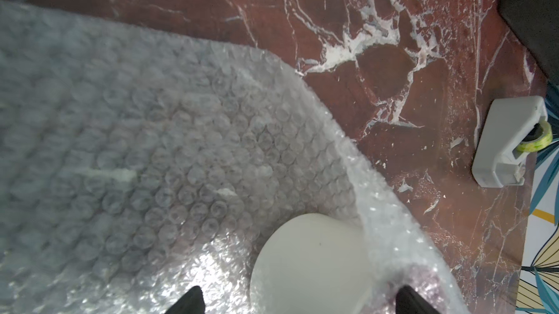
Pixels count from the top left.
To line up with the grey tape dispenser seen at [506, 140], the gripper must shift right.
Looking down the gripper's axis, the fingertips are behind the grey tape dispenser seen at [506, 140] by 20.2 cm.
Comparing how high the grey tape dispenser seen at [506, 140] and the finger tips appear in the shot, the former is higher.
